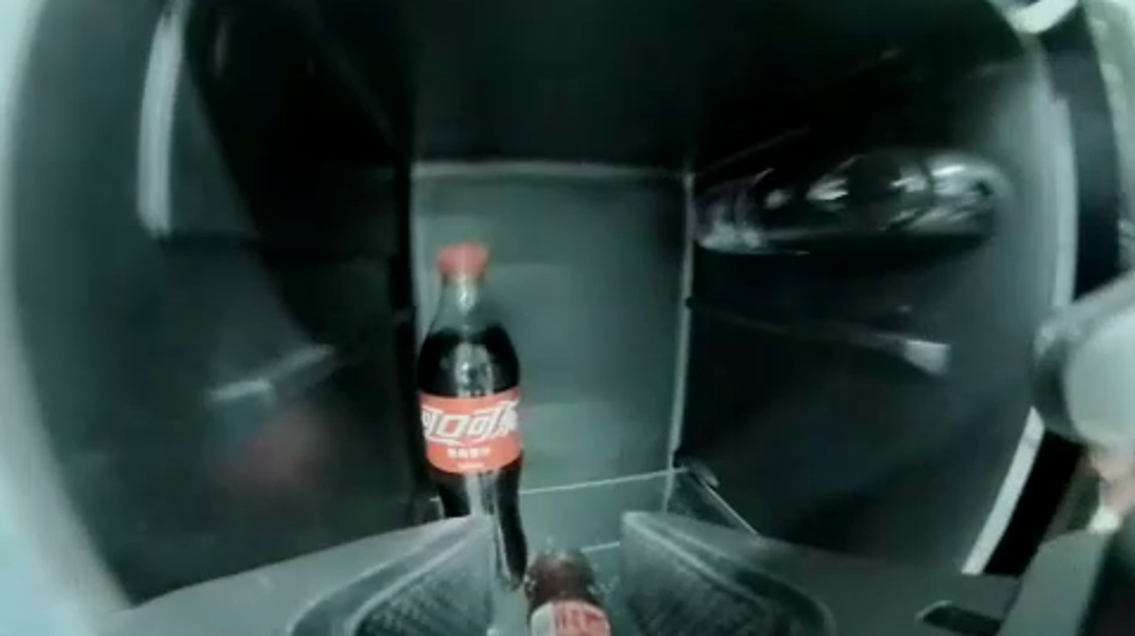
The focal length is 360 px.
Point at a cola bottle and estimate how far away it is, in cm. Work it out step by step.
Position in the image: (466, 359)
Edges: (422, 416), (519, 413)
Size in the image = √((519 - 422)² + (416 - 413)²) = 97 px
Physical size ≈ 5.7 cm
Distance from the camera = focal length · physical size / size in the image = 360 · 5.7 / 97 = 21.2 cm
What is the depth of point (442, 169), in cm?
31.2
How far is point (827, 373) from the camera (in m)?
0.210
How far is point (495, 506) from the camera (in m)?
0.204
